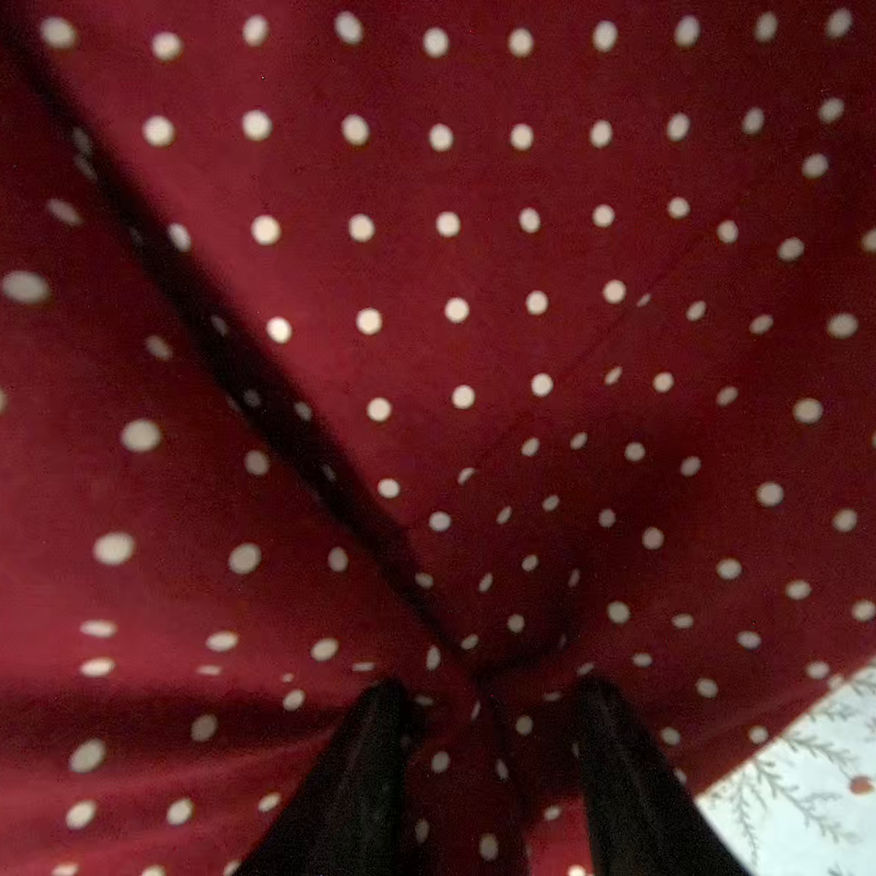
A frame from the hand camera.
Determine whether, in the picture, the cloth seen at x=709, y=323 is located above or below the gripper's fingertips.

above

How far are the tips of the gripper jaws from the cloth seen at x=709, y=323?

approximately 7.9 centimetres

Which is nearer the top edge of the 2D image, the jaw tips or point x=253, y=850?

the jaw tips

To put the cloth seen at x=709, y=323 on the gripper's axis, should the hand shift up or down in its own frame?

up

